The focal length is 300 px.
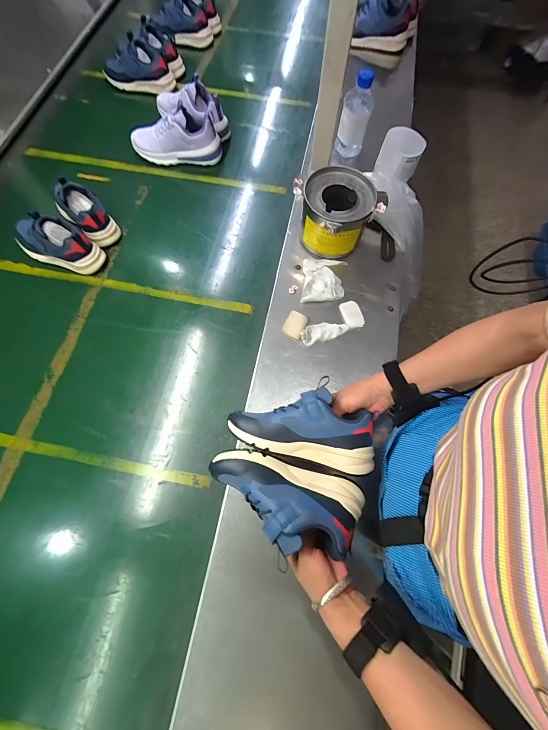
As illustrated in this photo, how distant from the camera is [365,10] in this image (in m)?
0.835

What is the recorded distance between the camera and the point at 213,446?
1.758 ft

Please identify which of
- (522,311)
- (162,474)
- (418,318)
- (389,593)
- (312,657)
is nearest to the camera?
(522,311)

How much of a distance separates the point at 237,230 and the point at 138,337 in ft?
1.102

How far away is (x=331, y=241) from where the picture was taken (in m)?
0.588

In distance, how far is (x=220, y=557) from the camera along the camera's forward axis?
45.5cm

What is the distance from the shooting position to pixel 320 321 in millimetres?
593

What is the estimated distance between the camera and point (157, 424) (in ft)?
1.802

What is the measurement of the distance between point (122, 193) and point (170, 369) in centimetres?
48.4

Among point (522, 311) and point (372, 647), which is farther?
point (522, 311)

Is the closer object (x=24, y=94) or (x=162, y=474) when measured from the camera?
(x=162, y=474)

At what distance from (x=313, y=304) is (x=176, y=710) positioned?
2.137ft

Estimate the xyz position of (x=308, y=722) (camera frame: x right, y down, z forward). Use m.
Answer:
(0.046, 0.466, 0.396)

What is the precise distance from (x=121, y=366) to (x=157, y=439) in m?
0.165

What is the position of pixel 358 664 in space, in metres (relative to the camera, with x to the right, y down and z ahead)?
(0.084, 0.294, 0.297)

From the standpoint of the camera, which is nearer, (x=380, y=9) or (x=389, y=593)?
(x=389, y=593)

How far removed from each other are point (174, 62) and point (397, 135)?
2.224 feet

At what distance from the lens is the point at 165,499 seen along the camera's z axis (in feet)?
1.667

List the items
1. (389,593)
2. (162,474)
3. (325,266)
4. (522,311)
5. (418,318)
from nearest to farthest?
(522,311), (389,593), (162,474), (325,266), (418,318)

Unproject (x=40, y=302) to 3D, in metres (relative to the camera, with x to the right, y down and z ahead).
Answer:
(-0.485, -0.132, 0.624)

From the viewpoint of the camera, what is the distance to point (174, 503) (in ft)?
1.659

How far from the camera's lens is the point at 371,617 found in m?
0.324

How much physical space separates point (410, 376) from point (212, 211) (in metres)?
0.598
